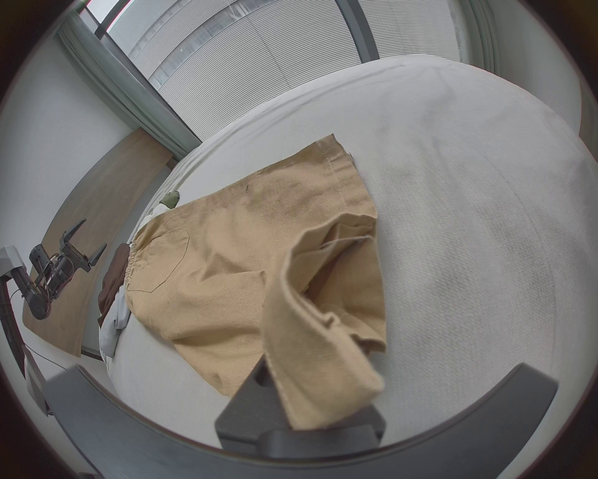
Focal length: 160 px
how far point (337, 210) from point (393, 284)
I need it in millimetres. No need to be exact.
Answer: 64
Please tell me the depth of point (315, 164) as seen from the camera. I need it in millimetres. No need to be exact.
Answer: 155
Farther one, point (236, 226) or point (174, 183)?
Answer: point (174, 183)
